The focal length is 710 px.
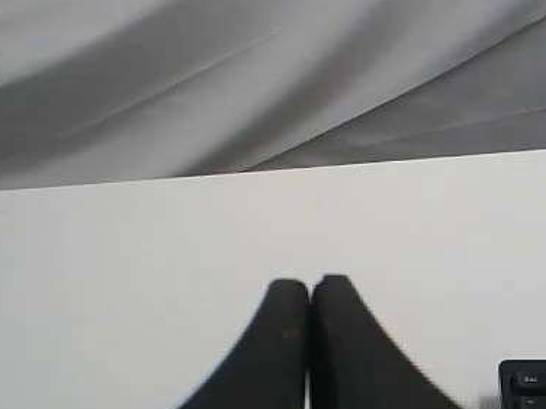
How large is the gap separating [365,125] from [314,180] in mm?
536

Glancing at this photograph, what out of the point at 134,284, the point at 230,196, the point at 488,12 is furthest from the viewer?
the point at 488,12

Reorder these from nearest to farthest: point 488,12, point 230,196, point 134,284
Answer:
point 134,284, point 230,196, point 488,12

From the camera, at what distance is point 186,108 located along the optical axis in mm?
1130

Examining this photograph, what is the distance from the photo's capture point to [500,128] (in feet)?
3.73

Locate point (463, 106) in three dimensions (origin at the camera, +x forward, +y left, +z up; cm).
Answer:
(112.1, -30.4, 15.6)

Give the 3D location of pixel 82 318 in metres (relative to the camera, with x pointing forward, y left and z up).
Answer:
(0.518, 0.134, -0.080)

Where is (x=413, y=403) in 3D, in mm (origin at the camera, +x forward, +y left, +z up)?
(78, -15, -22)

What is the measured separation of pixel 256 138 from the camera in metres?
1.16

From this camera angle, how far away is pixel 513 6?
3.388 feet

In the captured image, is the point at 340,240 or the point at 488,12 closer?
the point at 340,240

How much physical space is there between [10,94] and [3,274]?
57.8 cm

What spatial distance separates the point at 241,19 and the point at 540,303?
72.8cm

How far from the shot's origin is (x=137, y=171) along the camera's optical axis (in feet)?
3.85

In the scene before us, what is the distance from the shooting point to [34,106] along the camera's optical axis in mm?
1107

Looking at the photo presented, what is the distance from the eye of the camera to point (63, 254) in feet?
1.96

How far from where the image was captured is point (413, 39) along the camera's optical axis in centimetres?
107.1

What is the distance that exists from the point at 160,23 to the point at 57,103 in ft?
0.68

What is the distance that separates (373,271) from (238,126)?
67.5 cm

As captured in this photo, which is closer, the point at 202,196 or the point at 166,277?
the point at 166,277

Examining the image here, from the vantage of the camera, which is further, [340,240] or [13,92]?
[13,92]

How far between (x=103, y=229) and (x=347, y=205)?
0.21 metres

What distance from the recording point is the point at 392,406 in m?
0.08
